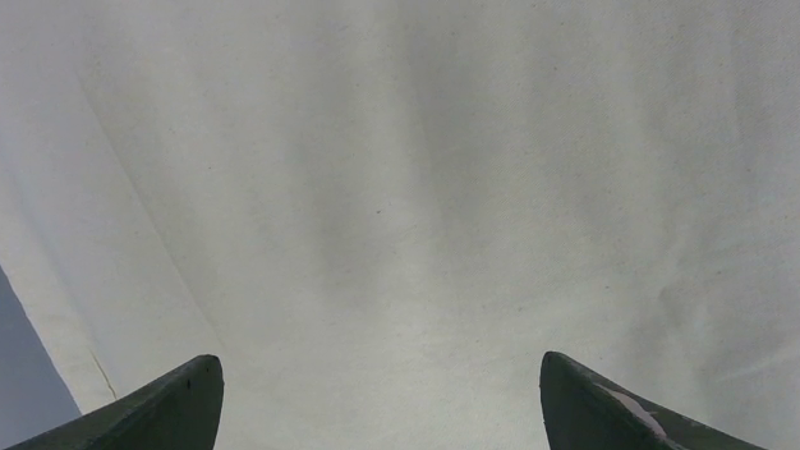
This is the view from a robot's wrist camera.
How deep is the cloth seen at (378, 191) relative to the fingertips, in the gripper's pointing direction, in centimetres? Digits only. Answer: 8.0
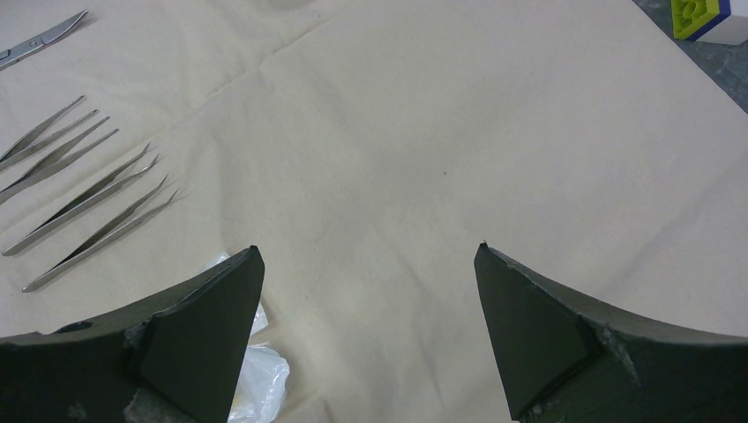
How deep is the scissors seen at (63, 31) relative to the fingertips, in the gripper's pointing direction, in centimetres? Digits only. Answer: 21.6
